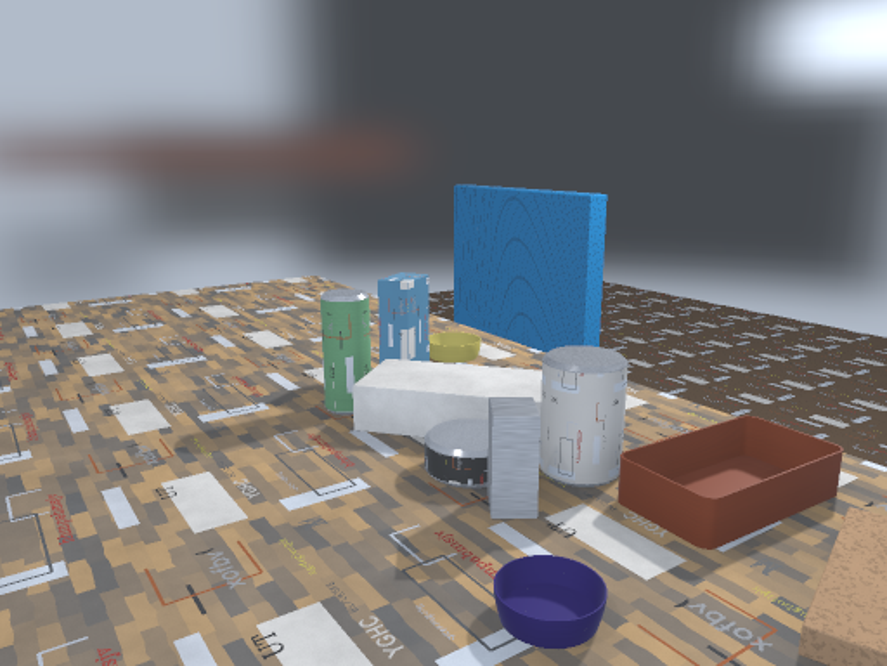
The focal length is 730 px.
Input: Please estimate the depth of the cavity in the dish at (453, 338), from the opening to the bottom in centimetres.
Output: 2
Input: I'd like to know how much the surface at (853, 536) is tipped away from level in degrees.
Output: 0
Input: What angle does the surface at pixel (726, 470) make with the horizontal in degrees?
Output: 1
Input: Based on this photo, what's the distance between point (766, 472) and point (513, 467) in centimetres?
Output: 25
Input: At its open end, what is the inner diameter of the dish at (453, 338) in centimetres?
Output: 7
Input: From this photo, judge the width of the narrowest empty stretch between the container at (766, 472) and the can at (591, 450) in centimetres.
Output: 2
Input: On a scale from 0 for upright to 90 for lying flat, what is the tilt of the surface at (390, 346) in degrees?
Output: 0
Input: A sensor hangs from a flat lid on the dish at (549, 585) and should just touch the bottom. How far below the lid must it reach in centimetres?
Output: 2
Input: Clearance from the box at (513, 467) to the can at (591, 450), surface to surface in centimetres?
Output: 3
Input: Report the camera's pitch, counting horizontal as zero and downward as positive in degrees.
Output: 14
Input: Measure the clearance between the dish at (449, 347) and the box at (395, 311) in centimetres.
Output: 5
